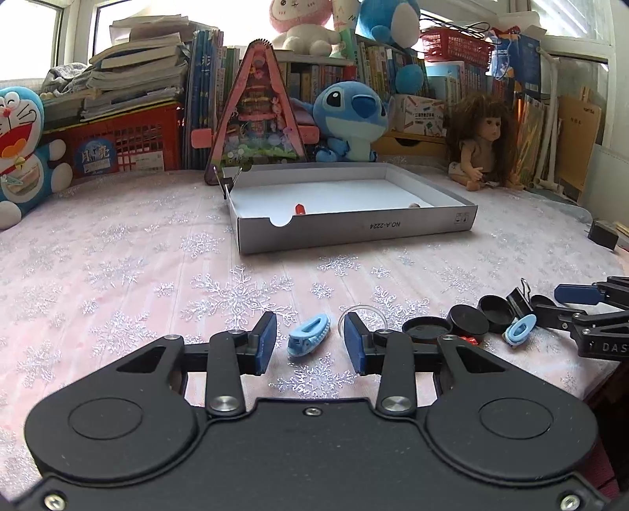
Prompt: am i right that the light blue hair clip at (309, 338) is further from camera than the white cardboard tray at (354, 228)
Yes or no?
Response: no

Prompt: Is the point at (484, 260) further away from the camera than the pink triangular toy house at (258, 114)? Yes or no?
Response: no

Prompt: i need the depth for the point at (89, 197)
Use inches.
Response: 15.2

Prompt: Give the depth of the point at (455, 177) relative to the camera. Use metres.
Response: 0.607

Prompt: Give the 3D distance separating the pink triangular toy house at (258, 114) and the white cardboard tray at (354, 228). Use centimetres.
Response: 30.1

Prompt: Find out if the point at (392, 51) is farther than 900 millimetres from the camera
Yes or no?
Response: no

